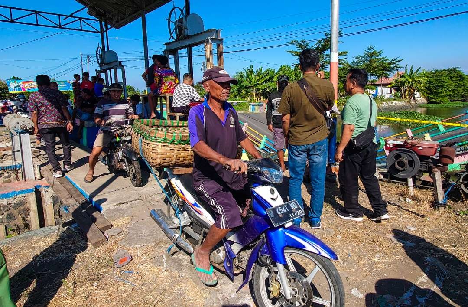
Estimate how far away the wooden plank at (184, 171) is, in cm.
326.0
